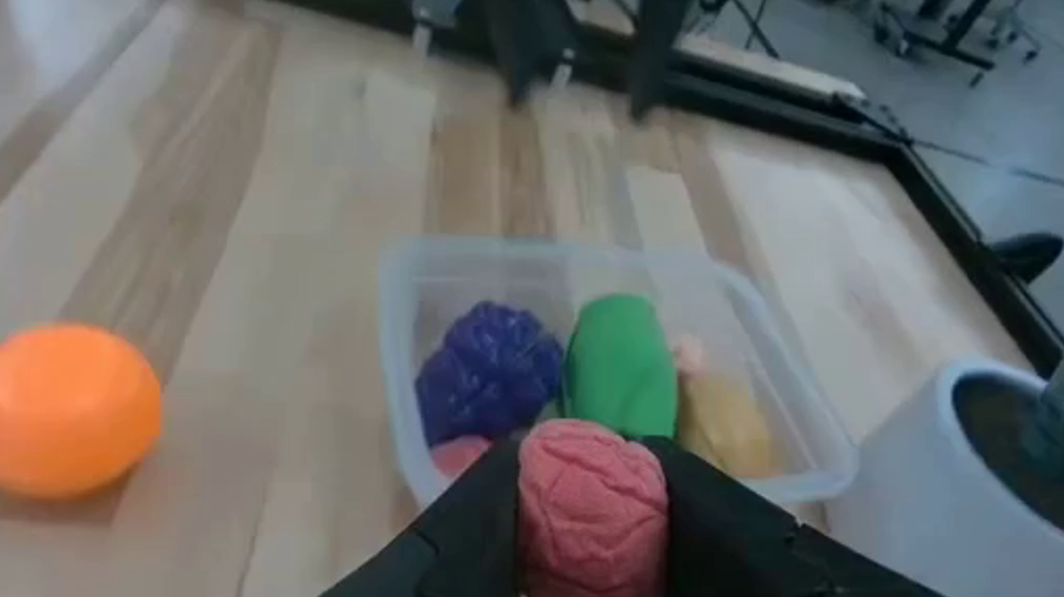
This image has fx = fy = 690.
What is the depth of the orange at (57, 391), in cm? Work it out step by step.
Physical size ≈ 5.1 cm
Opposite edges: (57, 324), (57, 497)
Size in the image = 497 - 324 = 173 px
Depth = focal length * physical size / size in the image = 690 * 5.1 / 173 = 20.3 cm
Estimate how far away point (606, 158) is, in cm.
46.6
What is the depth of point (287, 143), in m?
0.373
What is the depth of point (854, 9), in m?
4.291
